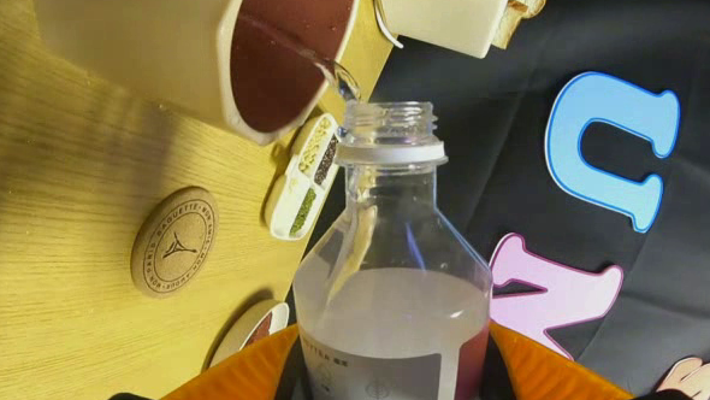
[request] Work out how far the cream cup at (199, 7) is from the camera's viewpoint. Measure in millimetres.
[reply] Somewhere near 72 mm.
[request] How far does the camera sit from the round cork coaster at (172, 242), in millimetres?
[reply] Approximately 236 mm.
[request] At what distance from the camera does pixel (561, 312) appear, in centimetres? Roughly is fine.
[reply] Pixel (561, 312) sits about 64 cm away.
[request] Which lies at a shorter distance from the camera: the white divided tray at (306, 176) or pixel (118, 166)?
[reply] Pixel (118, 166) is nearer.
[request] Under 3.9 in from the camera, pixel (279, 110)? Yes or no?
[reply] No.
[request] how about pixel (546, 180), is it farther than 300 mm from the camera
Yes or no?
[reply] Yes.
